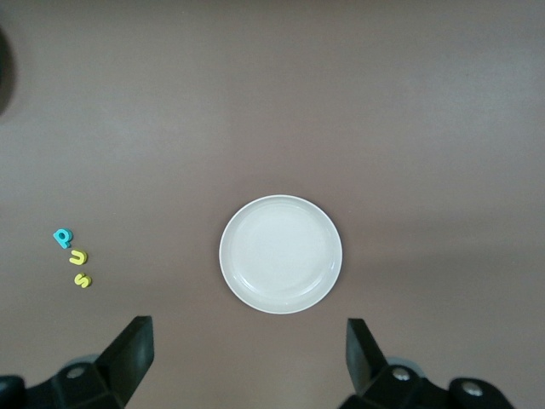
what's the forward distance to the plate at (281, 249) from the fingertips along the tool axis
(in millimeters) Roughly is fine. Answer: ~380 mm
Could you work out how far sideways the hand needs to shift to line up with the plate, in millimeters? Roughly is fine. Answer: 26 mm to the right
